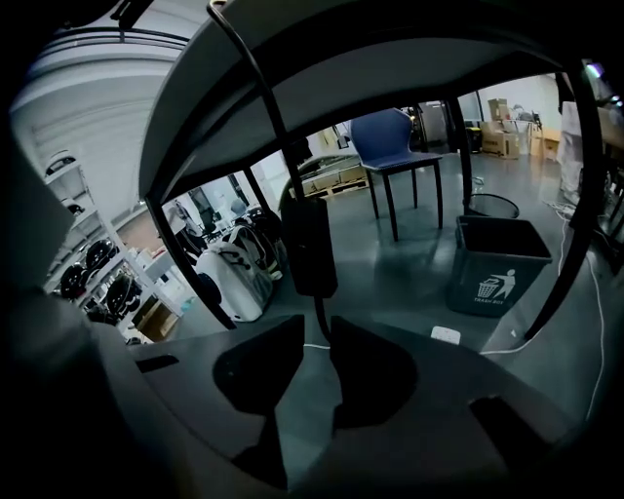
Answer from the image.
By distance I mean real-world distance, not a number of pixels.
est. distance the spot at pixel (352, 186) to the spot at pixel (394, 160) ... 1289 mm.
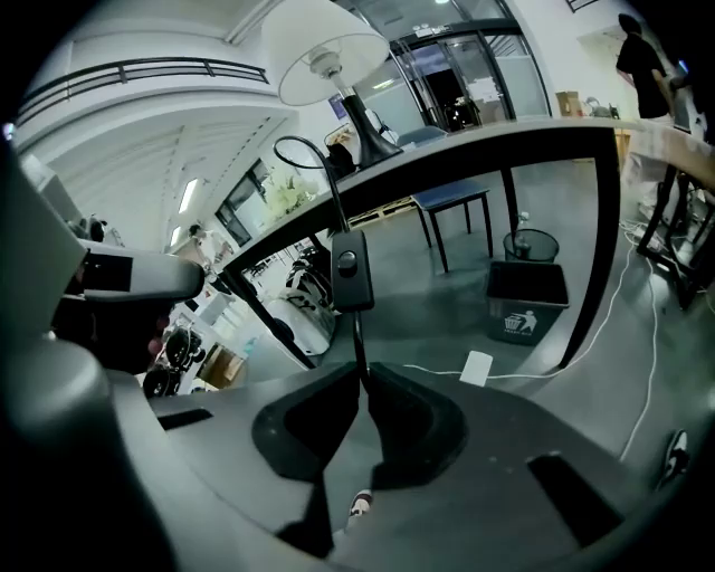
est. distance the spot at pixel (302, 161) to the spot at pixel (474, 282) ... 3548 mm.
